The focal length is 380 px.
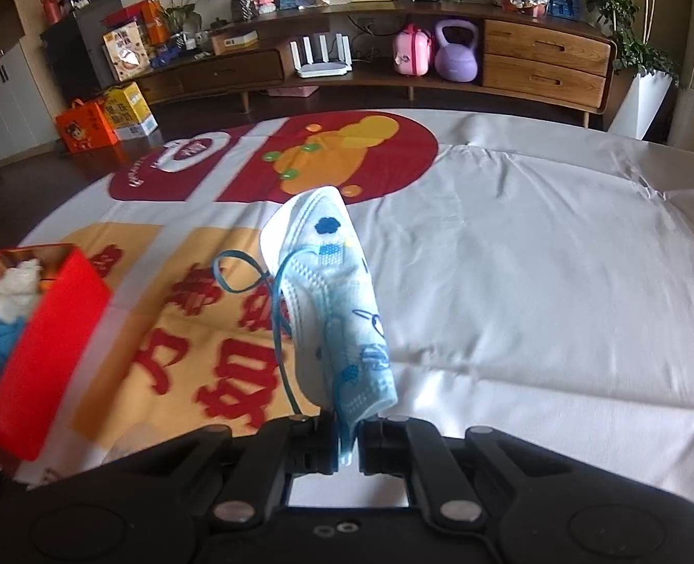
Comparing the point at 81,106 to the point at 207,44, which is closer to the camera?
the point at 207,44

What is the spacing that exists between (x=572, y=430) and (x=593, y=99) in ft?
4.99

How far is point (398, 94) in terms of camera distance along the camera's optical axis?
162.2 cm

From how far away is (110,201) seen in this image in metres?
0.43

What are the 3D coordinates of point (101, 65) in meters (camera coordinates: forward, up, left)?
(1.622, 1.283, 1.402)

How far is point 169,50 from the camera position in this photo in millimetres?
1656

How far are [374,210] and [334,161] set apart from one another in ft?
0.33

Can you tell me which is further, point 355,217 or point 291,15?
point 291,15

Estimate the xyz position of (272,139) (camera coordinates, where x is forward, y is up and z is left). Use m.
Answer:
(0.454, 0.179, 0.093)

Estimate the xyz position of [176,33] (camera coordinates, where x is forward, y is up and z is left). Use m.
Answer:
(1.671, 1.413, 0.945)

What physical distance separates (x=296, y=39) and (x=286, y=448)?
5.925ft

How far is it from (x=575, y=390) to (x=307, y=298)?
184mm

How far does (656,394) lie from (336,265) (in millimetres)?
233

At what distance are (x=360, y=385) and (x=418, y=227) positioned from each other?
0.23 m

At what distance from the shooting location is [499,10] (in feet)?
3.84

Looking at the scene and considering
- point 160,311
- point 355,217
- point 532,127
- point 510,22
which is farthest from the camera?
point 510,22

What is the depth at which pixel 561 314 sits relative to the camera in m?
0.24

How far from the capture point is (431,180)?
0.36 metres

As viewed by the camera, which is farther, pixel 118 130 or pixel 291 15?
pixel 118 130

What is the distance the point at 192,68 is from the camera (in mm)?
1559

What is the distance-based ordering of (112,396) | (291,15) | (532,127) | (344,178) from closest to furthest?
1. (112,396)
2. (344,178)
3. (532,127)
4. (291,15)

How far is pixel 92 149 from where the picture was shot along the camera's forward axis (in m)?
1.91

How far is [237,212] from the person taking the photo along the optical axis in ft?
1.19
